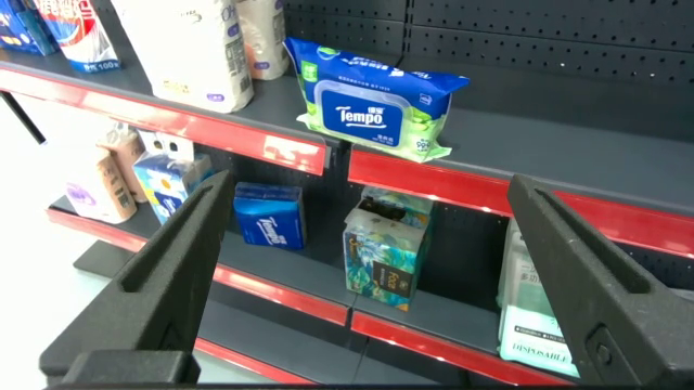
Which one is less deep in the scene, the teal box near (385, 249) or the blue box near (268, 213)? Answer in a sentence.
Between the teal box near (385, 249) and the blue box near (268, 213), the one that comes first in depth is the teal box.
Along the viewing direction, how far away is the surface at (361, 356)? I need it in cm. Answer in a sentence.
The camera sees the surface at (361, 356) at a depth of 82.7 cm.
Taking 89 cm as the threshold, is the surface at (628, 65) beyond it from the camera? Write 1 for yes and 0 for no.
0
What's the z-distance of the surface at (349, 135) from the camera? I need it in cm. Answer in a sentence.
The distance between the lens and the surface at (349, 135) is 39.8 cm.
